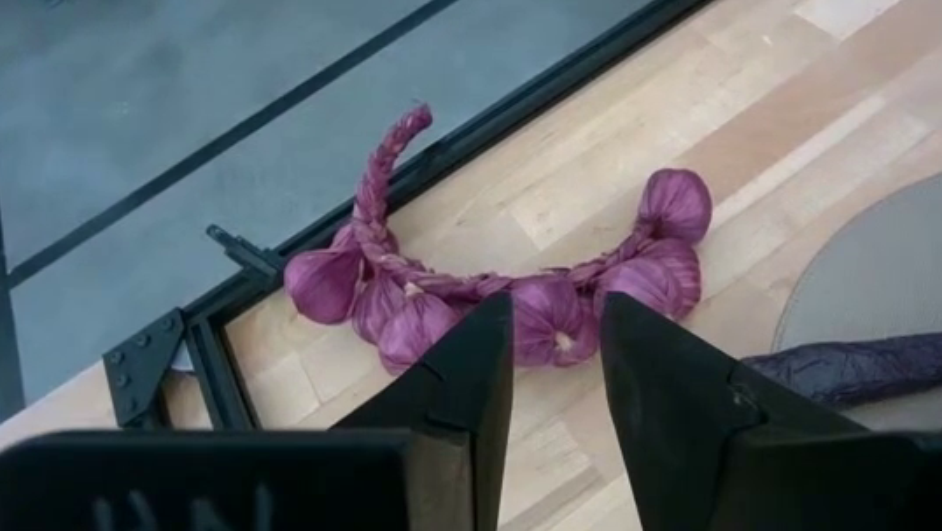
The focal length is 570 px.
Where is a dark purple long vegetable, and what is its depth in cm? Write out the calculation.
Location: (846, 375)
Edges: (890, 338), (896, 394)
Size in pixels = √((896 - 890)² + (394 - 338)²) = 56 px
Physical size ≈ 3.1 cm
Depth = focal length × physical size / size in pixels = 570 × 3.1 / 56 = 31.6 cm
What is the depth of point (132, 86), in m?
2.175
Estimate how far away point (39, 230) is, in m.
1.893
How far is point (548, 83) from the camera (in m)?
0.460
